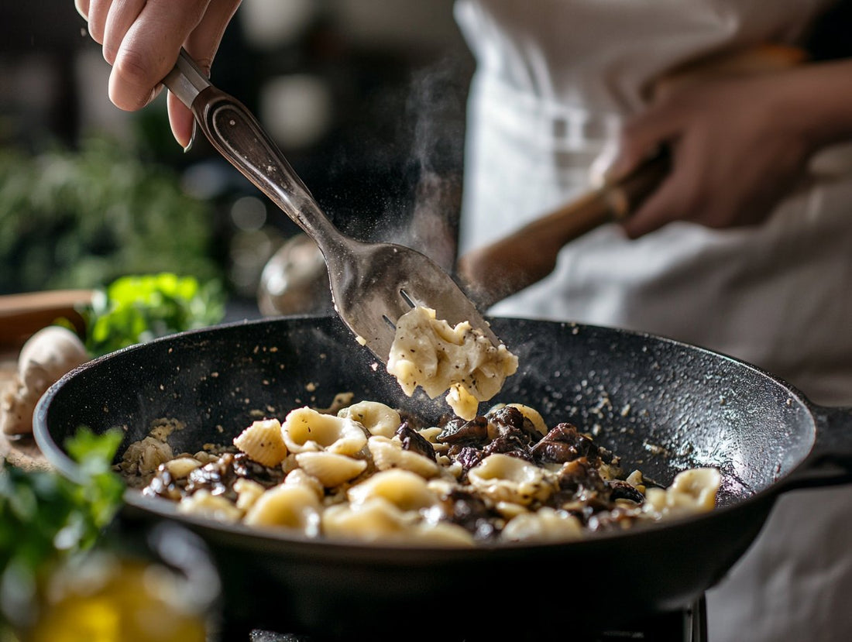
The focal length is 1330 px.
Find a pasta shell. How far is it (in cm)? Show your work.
Position in the image: (366, 522)
Opposite edges: (322, 520), (410, 523)
Apparent size = √((410 − 322)² + (523 − 520)²) = 88 px
Actual size ≈ 2.8 cm
Depth = focal length × actual size ÷ apparent size = 1330 × 2.8 ÷ 88 = 42.3 cm
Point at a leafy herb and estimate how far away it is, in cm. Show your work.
Position in the image: (150, 310)
Opposite edges: (87, 325), (221, 293)
Apparent size = √((221 − 87)² + (325 − 293)²) = 138 px
Actual size ≈ 7.2 cm
Depth = focal length × actual size ÷ apparent size = 1330 × 7.2 ÷ 138 = 69.4 cm
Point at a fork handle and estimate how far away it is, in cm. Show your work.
Position in the image: (252, 150)
Opposite edges: (175, 66), (340, 250)
Apparent size = √((340 − 175)² + (250 − 66)²) = 247 px
Actual size ≈ 9.7 cm
Depth = focal length × actual size ÷ apparent size = 1330 × 9.7 ÷ 247 = 52.2 cm
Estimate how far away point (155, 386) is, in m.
0.55
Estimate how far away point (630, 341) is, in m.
0.59
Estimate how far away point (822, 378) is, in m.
0.73
